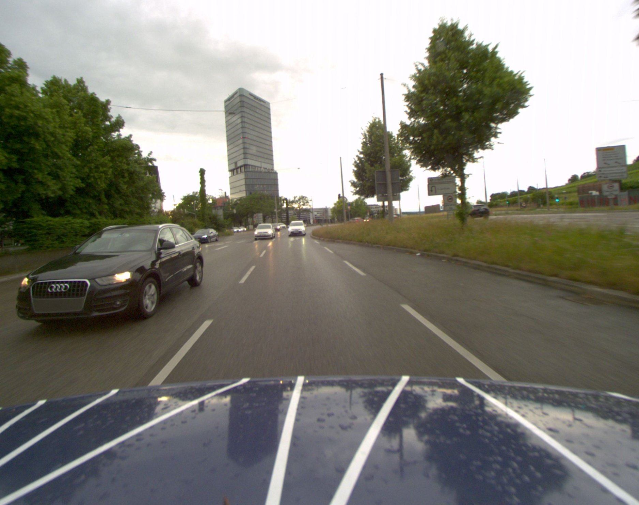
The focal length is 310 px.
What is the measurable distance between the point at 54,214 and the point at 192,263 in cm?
2198

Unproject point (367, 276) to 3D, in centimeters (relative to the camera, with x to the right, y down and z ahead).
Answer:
(136, 66, 913)

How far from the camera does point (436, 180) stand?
19.4m

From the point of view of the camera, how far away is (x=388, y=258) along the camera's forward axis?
508 inches

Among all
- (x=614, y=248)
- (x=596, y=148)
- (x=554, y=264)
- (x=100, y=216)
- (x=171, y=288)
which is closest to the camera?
(x=171, y=288)

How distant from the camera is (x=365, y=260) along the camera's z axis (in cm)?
1238

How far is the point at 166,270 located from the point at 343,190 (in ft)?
160

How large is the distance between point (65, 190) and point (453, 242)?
2124cm

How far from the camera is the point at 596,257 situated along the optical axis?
8060 mm

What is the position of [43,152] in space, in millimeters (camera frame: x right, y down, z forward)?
(-14413, -5201, 14875)

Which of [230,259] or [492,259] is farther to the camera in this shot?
[230,259]

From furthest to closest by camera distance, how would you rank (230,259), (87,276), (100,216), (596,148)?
(596,148) > (100,216) > (230,259) > (87,276)

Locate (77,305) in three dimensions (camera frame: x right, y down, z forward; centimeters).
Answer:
(-348, 75, 435)

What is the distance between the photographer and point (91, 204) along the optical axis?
69.7 feet

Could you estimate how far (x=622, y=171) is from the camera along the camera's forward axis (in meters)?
27.4

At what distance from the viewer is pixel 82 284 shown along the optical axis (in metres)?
4.34

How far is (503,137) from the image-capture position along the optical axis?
12.6 m

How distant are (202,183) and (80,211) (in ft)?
108

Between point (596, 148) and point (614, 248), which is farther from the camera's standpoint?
point (596, 148)

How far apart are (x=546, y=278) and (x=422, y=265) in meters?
4.03

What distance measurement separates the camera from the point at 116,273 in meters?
4.72

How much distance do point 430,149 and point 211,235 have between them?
72.7 ft
